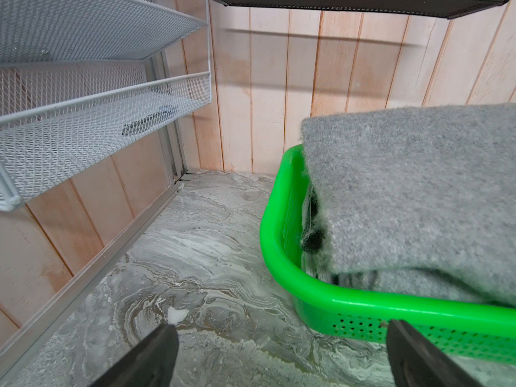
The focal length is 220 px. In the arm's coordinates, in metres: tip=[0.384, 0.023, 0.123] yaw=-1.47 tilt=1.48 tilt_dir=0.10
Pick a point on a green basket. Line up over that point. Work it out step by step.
Green basket: pixel (502, 330)
Spot straight below the gripper: below the picture
Gap right in the picture ≈ 0.121 m
Gap up in the picture ≈ 0.014 m
Picture right, in the arm's axes = (cos(yaw), sin(yaw)) = (cos(-1.47), sin(-1.47)) = (0.101, -0.995)
Picture up, in the arm's axes = (-sin(yaw), cos(yaw)) = (0.995, 0.101)
Move = gap right × picture right + gap up × picture up = 0.121 × (0.101, -0.995) + 0.014 × (0.995, 0.101) = (0.026, -0.119) m
Goal = tip + move = (0.384, 0.023) + (0.026, -0.119) = (0.410, -0.096) m
Distance to move = √(0.026² + (-0.119)²) = 0.122 m
Lined up already (within 0.02 m)? 0.122 ≥ 0.02, so no
